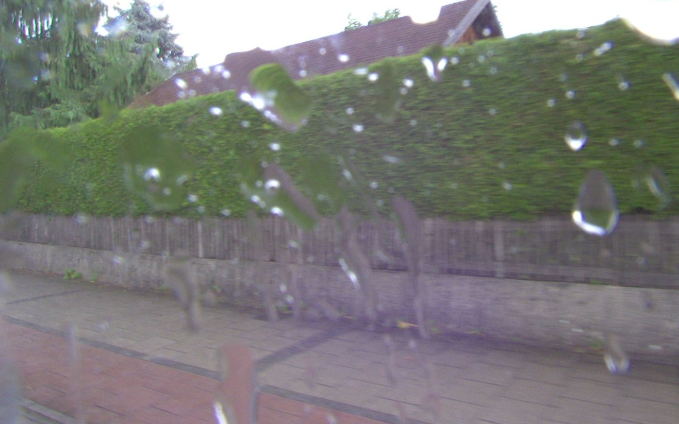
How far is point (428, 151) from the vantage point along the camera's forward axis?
4.88m

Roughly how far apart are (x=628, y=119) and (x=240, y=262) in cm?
468

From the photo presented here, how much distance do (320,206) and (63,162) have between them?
602 cm

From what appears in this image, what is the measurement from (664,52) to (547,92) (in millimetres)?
907

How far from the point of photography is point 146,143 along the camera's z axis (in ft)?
25.3

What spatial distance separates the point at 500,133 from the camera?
14.5 feet

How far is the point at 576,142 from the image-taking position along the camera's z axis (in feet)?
13.2

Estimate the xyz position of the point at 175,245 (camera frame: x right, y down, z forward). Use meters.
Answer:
(-2.33, 0.46, 7.52)

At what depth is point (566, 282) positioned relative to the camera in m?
4.26

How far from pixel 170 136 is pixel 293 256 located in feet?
8.70

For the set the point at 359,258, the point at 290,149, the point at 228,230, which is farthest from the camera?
the point at 228,230

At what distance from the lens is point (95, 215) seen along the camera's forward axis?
8.89 metres

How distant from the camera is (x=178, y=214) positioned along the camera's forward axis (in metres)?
7.42

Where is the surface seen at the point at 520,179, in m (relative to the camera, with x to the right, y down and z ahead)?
(1.60, -0.27, 4.33)

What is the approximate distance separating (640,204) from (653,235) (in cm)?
26

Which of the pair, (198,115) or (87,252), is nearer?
(198,115)

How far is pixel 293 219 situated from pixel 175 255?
2.38 metres

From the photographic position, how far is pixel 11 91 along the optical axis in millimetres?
14271

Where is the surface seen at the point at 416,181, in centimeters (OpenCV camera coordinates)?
(78, -30, 501)

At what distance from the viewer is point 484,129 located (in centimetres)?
452

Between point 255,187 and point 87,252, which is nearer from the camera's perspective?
point 255,187

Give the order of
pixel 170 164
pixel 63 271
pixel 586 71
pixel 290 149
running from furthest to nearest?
pixel 63 271, pixel 170 164, pixel 290 149, pixel 586 71

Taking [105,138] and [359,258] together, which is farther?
[105,138]
